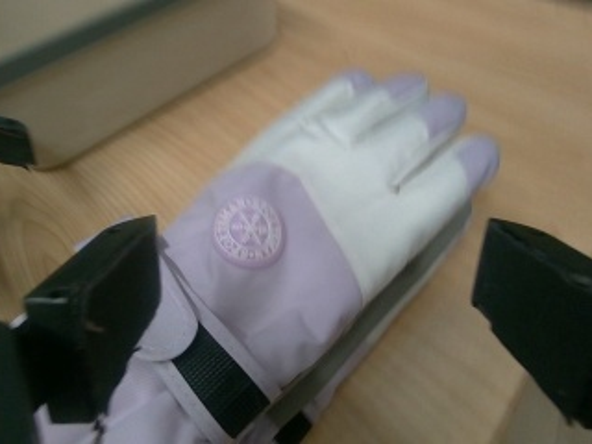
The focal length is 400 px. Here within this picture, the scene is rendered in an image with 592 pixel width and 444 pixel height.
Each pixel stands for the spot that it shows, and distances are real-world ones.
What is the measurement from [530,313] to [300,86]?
11.34 inches

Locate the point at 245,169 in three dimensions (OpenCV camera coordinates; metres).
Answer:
(-0.023, -0.024, 0.179)

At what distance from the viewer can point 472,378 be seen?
18.6cm

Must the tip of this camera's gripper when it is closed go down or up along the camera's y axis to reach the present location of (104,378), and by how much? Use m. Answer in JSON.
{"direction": "down", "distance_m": 0.020}

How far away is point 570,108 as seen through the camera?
0.288m

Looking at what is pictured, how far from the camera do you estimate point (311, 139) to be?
0.187 meters

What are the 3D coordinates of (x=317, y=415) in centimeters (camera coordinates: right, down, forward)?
(0.9, 8.6, 17.9)

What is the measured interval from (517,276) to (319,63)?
30.7 centimetres

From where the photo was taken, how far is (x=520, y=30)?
35.2 cm

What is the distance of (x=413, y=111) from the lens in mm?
200

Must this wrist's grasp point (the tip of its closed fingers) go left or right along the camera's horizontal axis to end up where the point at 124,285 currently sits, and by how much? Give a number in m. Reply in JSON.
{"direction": "left", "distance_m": 0.036}

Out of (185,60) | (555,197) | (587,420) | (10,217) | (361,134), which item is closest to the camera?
(587,420)

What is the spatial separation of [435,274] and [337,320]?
0.287ft

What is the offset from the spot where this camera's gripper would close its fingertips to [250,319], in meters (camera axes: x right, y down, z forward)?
(-0.021, 0.030, 0.039)

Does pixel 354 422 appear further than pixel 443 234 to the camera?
No

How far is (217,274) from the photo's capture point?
153mm

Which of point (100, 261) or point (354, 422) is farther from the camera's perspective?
point (354, 422)

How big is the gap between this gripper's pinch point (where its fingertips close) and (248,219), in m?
0.055

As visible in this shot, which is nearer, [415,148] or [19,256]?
[415,148]

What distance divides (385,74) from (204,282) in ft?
0.830

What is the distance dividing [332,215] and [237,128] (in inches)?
6.45

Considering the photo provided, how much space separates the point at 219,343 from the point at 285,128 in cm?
10.7

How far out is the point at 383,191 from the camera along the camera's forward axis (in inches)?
6.91

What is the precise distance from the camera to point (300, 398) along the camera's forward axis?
0.172 metres

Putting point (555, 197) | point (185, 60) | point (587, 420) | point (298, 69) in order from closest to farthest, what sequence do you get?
point (587, 420), point (555, 197), point (185, 60), point (298, 69)

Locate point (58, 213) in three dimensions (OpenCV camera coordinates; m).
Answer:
(-0.164, -0.006, 0.268)

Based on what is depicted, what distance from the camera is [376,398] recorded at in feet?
0.602
